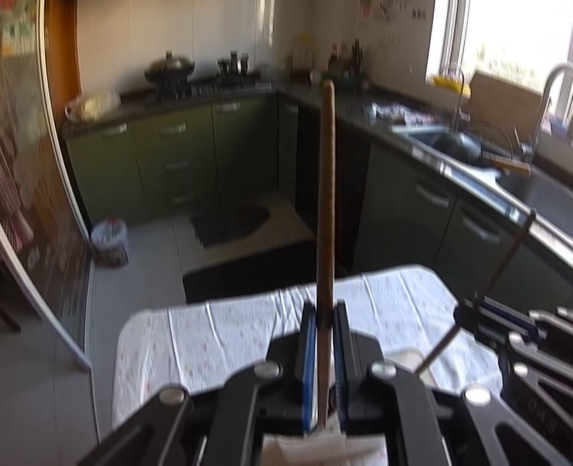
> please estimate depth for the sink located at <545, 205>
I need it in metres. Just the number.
0.75
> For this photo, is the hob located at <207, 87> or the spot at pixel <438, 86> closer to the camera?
spot at pixel <438, 86>
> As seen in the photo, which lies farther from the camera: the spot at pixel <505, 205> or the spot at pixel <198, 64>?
spot at pixel <198, 64>
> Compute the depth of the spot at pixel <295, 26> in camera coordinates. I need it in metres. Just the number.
1.90
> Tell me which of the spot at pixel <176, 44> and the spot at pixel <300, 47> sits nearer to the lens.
spot at pixel <176, 44>
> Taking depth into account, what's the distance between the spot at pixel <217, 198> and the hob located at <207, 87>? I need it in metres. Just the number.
0.70
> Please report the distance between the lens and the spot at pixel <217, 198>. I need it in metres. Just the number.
1.91
